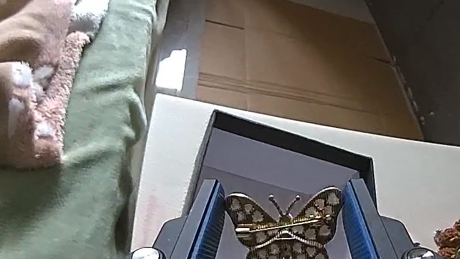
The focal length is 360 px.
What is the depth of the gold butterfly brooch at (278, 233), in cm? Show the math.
Actual size ≈ 3.5 cm
Edges: (236, 236), (335, 230)
Size in pixels = √((335 - 236)² + (236 - 230)²) = 99 px
Depth = focal length · actual size / size in pixels = 360 · 3.5 / 99 = 12.7 cm
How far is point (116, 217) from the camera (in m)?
0.21
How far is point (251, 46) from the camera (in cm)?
105.2
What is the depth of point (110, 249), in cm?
19.1
